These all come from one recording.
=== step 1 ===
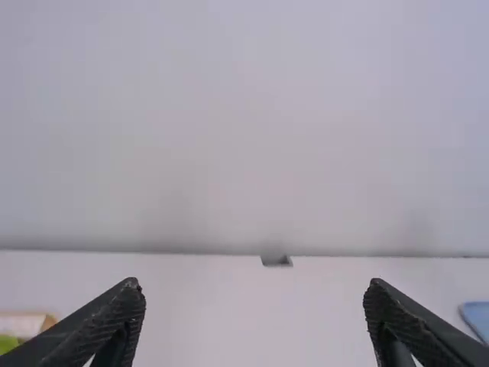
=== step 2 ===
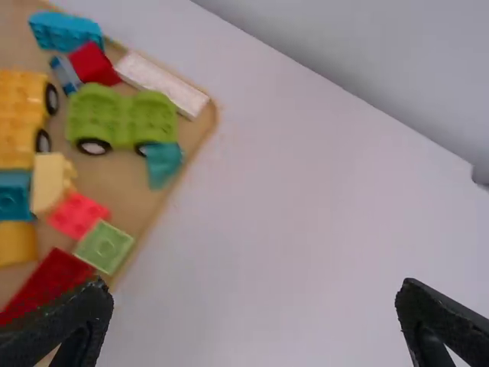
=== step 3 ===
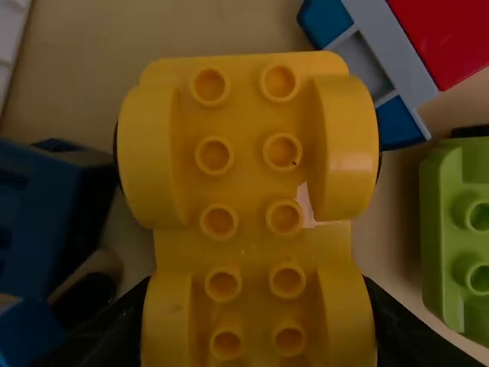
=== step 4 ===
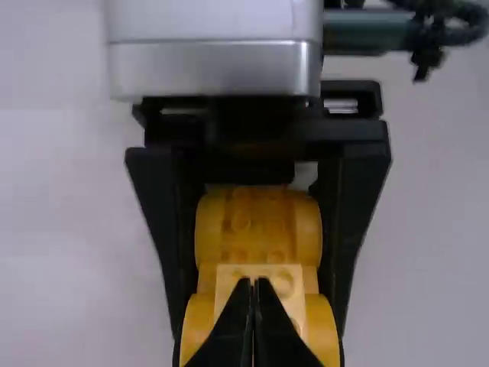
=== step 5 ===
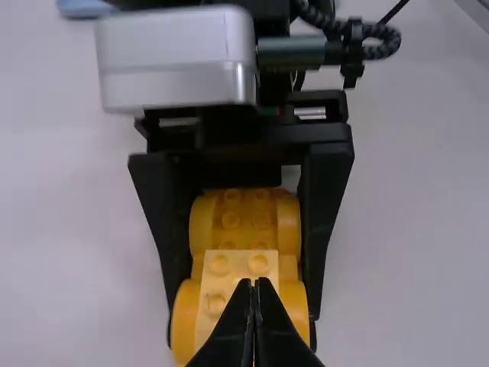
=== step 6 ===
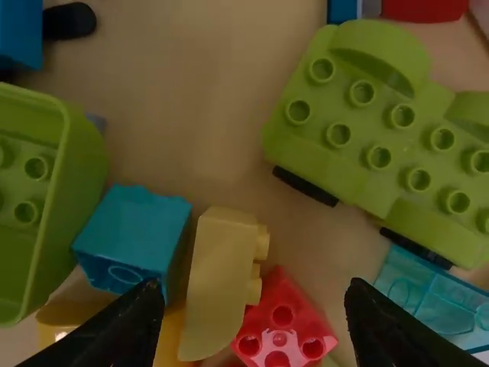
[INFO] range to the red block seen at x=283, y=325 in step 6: 0.107 metres
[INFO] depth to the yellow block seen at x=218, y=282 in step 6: 0.098 metres
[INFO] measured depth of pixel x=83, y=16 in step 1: 0.371 metres
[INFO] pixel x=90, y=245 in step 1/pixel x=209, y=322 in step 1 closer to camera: pixel x=209, y=322 in step 1
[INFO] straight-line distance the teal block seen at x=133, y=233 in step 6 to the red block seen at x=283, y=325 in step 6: 0.064 metres
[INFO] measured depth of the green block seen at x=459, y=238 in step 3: 0.076 metres
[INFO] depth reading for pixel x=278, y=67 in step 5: 0.085 metres
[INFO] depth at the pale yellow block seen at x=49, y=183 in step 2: 0.227 metres
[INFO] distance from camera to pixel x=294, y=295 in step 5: 0.122 metres
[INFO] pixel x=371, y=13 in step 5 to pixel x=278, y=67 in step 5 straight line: 0.373 metres
